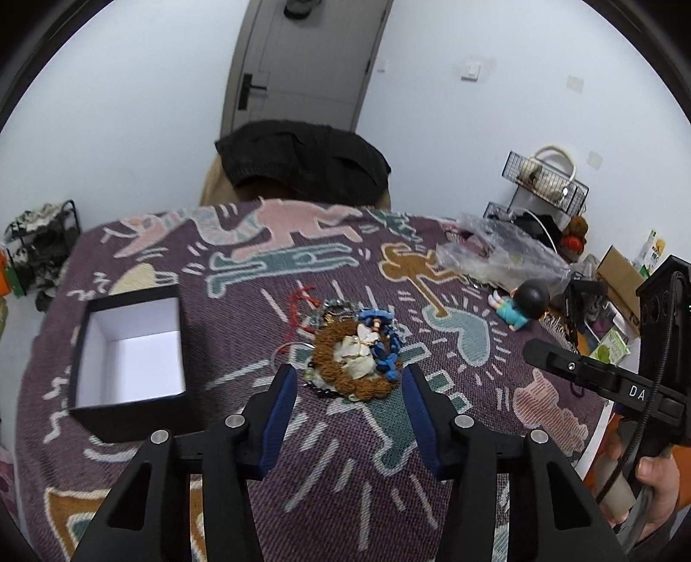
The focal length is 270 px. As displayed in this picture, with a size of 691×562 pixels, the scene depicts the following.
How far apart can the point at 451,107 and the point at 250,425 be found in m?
1.32

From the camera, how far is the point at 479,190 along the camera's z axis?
91.5cm

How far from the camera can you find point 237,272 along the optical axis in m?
0.33

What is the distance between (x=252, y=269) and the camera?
33.7cm

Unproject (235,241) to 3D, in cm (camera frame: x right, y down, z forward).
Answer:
(-17.5, -9.2, 38.1)

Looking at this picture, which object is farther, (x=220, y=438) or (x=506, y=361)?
(x=506, y=361)

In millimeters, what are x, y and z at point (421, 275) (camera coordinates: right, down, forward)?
(121, -42, 428)

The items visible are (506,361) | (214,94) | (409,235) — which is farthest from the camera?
(214,94)

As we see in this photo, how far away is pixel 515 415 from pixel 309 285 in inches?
11.99

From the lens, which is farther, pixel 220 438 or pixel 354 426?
pixel 354 426

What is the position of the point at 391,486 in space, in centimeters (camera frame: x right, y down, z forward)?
(3.4, 14.7, 17.3)

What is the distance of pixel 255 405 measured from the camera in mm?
86

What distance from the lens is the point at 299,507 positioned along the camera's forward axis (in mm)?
146

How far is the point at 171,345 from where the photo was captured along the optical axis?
0.22m

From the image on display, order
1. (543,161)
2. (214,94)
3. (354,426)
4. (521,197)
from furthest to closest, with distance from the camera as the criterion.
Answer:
1. (214,94)
2. (521,197)
3. (543,161)
4. (354,426)

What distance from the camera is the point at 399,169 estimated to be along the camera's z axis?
4.248 feet

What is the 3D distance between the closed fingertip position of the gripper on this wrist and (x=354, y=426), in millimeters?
108

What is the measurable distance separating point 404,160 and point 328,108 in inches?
26.39

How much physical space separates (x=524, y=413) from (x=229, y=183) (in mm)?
703

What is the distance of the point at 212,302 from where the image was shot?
278mm

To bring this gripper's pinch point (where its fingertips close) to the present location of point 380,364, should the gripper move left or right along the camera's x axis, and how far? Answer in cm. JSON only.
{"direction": "right", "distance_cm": 3.0}

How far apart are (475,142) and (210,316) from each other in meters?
1.12

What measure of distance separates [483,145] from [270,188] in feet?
2.77

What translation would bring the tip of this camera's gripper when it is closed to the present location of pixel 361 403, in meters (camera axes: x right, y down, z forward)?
(0.012, 0.059, 0.098)

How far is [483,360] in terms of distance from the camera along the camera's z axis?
30.6cm

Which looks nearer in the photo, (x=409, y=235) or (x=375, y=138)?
(x=409, y=235)

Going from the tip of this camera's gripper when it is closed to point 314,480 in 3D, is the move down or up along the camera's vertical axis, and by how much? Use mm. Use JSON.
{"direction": "down", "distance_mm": 100}
